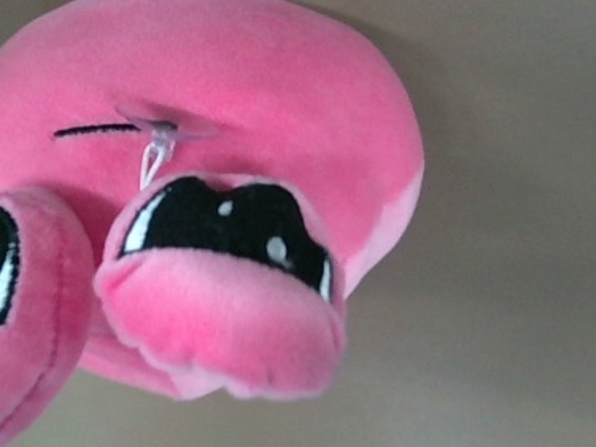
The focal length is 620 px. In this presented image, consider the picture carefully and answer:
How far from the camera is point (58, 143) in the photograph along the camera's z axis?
164 millimetres

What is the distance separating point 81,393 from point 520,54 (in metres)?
0.346

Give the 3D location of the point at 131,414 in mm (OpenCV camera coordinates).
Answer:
(-121, 138, 431)

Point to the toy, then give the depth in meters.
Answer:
[194,209], 0.133 meters

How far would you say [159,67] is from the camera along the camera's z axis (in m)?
0.173

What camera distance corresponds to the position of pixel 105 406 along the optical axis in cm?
42.7

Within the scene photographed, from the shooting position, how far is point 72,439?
1.480ft

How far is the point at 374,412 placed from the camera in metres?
0.420

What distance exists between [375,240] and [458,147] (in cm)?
11.3

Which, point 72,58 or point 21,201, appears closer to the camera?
point 21,201

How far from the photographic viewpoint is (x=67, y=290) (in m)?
0.133

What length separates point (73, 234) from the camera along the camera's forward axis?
14.3cm

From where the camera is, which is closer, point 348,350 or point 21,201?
point 21,201

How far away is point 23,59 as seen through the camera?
189 millimetres

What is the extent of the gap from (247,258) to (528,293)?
0.895 ft

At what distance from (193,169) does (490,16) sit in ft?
0.568

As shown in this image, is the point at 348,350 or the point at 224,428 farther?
the point at 224,428

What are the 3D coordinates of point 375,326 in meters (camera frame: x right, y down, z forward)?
(0.047, 0.063, 0.375)
